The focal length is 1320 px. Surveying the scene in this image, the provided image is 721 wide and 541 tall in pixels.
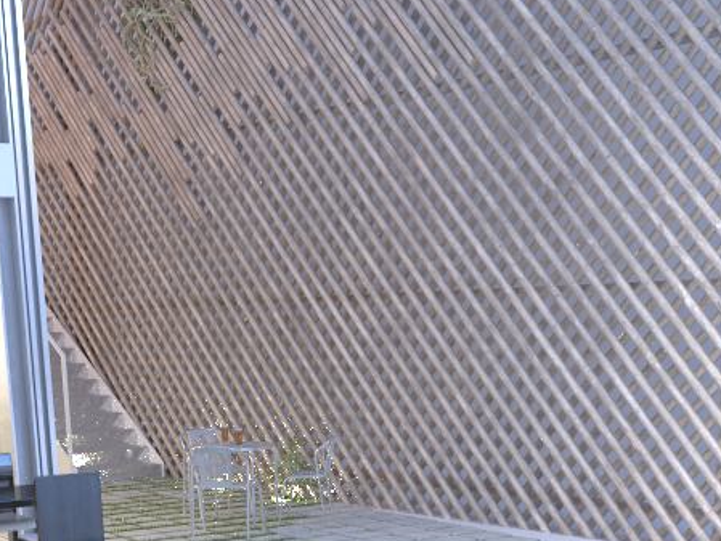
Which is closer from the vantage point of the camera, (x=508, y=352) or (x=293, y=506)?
(x=508, y=352)

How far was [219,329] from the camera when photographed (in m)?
6.86

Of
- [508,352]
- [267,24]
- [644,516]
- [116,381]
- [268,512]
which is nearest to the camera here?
[644,516]

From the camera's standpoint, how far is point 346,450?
610 centimetres

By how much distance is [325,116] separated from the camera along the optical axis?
644 cm

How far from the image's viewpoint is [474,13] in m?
5.54

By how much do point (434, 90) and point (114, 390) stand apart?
320 centimetres

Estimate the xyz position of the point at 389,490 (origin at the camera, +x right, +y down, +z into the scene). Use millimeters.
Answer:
(133, 956, 5965)

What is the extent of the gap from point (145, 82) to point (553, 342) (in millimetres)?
3011

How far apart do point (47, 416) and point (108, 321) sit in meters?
3.05

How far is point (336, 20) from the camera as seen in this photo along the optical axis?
6182 mm

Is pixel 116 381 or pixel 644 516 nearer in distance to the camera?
pixel 644 516

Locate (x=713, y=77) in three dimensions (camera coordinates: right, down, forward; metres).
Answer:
(1.45, -0.73, 6.09)

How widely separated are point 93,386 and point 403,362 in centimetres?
257

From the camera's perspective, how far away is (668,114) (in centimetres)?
484

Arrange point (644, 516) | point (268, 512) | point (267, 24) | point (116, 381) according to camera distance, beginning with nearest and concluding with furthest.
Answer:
point (644, 516)
point (268, 512)
point (267, 24)
point (116, 381)

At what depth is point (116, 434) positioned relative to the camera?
290 inches

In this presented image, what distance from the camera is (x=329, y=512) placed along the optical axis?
18.9ft

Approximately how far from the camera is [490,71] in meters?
5.46

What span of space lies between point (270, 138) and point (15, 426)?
222 cm

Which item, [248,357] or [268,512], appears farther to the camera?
[248,357]

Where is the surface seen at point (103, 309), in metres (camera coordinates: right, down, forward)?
(-1.44, 0.22, 7.72)

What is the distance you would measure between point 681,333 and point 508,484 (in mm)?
1036
